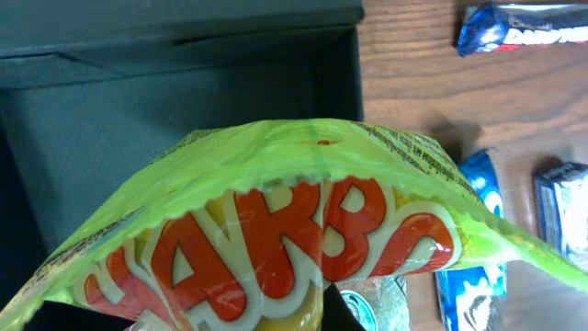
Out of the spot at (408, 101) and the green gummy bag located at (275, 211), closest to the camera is the green gummy bag located at (275, 211).
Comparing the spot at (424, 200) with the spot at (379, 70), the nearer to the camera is the spot at (424, 200).
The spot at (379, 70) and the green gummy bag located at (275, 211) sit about 0.181 m from each other.
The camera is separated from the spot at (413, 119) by 0.225 m.
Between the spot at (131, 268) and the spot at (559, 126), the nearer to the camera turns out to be the spot at (131, 268).
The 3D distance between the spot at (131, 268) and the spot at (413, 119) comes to 0.213 m.
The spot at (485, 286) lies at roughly 0.221 m from the camera.
